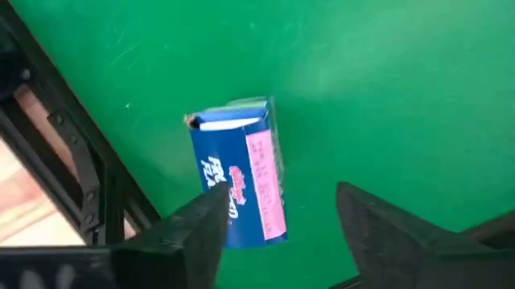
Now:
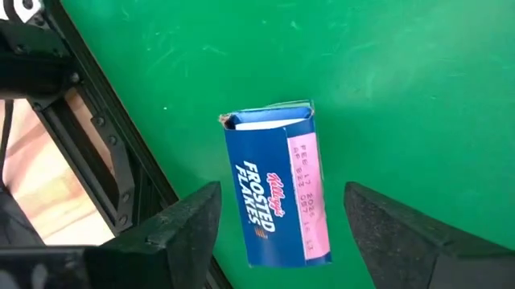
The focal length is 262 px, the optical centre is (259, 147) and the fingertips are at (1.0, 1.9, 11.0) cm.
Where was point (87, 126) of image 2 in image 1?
[42, 125]
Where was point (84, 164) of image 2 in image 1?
[41, 164]
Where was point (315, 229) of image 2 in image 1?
[272, 213]
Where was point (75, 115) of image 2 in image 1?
[26, 113]
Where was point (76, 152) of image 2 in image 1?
[31, 153]
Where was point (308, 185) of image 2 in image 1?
[265, 176]
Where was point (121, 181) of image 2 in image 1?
[84, 181]
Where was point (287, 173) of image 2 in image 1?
[247, 166]
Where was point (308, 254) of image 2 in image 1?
[267, 234]
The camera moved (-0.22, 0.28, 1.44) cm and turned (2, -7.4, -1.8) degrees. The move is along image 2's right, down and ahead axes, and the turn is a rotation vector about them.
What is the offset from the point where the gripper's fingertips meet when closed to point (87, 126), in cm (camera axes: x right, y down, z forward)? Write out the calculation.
Same point in image 1: (42, 125)
Lens distortion: small
Without the rotation = (42, 125) rotated by (-2, 7.4, 1.8) degrees = (95, 130)
Parallax in x = 95 - 87 = 8 px, too small to triangulate
Estimated depth ≈ 25.2 cm
Right of the camera ≈ -16.8 cm
Down from the camera ≈ -2.0 cm
From the fingertips = (right, down, depth) - fingertips = (-16.8, -2.0, 25.2) - (1.0, 1.9, 11.0) = (-17.8, -3.9, 14.2) cm
Is that point where the fingertips would close? no
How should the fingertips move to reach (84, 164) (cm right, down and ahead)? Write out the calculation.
Same point in image 1: (41, 164)
Lens distortion: small
Without the rotation = (41, 164) rotated by (-2, 7.4, 1.8) degrees = (92, 166)
Parallax in x = 92 - 84 = 8 px, too small to triangulate
Estimated depth ≈ 25.0 cm
Right of the camera ≈ -17.0 cm
Down from the camera ≈ 1.6 cm
From the fingertips = (right, down, depth) - fingertips = (-17.0, 1.6, 25.0) - (1.0, 1.9, 11.0) = (-18.0, -0.3, 14.0) cm
Is that point where the fingertips would close? no
